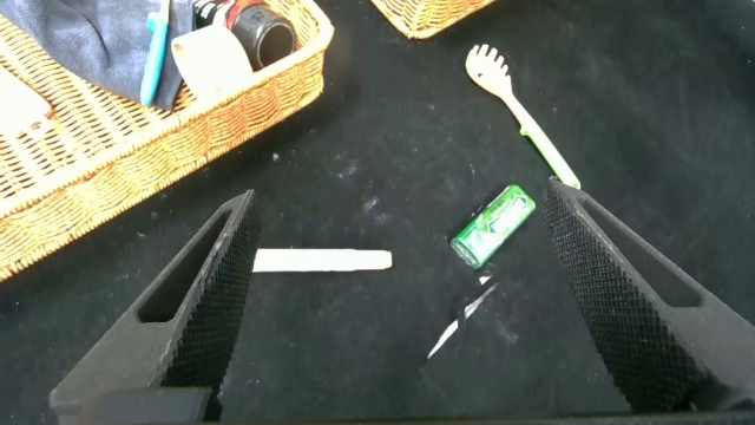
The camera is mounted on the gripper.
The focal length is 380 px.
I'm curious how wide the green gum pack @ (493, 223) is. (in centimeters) 3.0 cm
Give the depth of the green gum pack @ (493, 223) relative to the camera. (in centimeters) 31.8 cm
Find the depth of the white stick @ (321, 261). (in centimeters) 28.6 cm
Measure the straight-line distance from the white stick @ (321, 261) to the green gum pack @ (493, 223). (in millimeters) 146 mm
